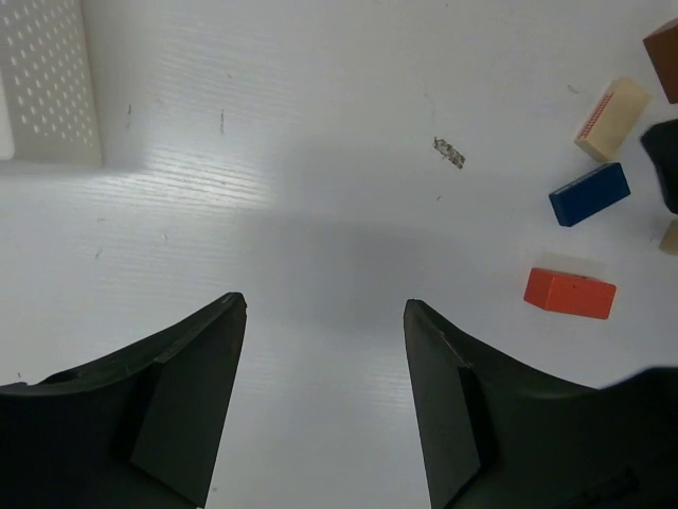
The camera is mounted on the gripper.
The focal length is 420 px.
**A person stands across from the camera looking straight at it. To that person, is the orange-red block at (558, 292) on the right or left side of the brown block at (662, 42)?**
Right

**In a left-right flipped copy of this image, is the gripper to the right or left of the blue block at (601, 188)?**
Right

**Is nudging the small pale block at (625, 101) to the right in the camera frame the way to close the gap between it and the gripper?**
No

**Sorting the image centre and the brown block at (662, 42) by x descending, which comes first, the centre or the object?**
The object

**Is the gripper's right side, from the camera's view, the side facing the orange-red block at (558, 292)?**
Yes

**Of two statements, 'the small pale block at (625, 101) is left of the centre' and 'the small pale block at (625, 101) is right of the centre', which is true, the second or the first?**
The second

